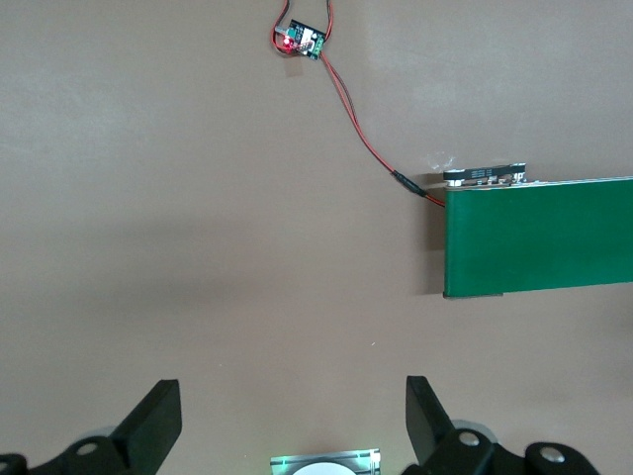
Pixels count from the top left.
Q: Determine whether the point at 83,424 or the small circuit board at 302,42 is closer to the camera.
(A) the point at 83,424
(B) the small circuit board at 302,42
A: B
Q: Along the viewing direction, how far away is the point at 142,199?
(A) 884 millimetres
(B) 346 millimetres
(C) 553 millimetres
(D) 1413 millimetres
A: C
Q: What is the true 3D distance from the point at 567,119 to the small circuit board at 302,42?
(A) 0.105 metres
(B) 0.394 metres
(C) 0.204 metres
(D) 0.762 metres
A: B
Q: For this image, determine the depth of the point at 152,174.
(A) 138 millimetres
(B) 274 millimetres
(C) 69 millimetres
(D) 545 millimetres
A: D
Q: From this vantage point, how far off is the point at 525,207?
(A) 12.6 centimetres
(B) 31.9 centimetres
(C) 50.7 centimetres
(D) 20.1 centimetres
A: C
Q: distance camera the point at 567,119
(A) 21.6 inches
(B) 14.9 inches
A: A
